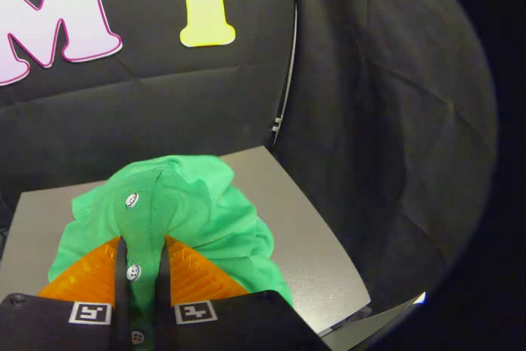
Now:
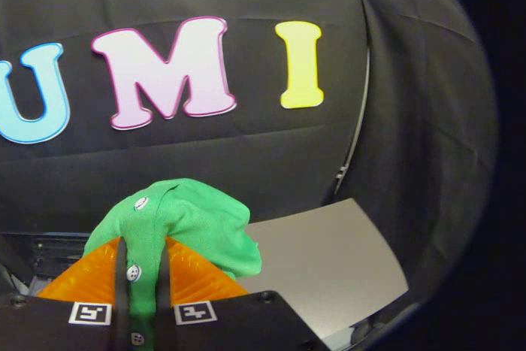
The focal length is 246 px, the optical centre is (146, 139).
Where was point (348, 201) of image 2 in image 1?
[260, 149]
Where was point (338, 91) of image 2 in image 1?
[255, 29]
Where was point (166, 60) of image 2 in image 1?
[38, 6]
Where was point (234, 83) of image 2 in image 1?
[118, 22]
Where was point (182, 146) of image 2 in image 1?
[70, 96]
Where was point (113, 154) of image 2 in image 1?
[1, 112]
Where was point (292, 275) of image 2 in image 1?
hidden
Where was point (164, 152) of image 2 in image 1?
[52, 104]
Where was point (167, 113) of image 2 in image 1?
[45, 61]
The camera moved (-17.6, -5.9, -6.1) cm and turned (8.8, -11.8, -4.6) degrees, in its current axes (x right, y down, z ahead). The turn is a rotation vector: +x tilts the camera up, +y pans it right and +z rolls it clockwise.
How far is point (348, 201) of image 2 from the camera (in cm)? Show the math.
In image 1: (260, 149)
Lens distortion: too large to triangulate
Depth ≈ 35.7 cm
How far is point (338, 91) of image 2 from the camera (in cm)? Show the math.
In image 1: (255, 29)
Lens distortion: too large to triangulate
Depth ≈ 60.4 cm
